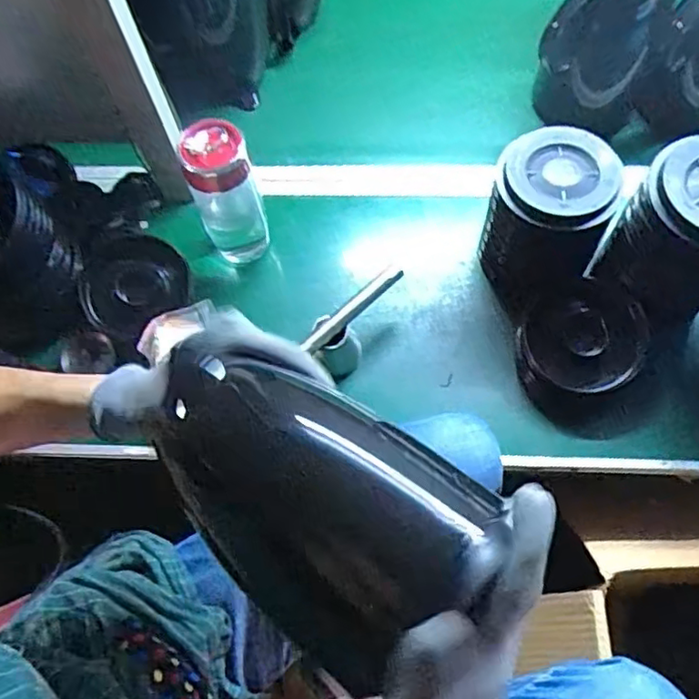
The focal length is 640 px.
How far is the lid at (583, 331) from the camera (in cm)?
66.7
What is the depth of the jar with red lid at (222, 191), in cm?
67.2
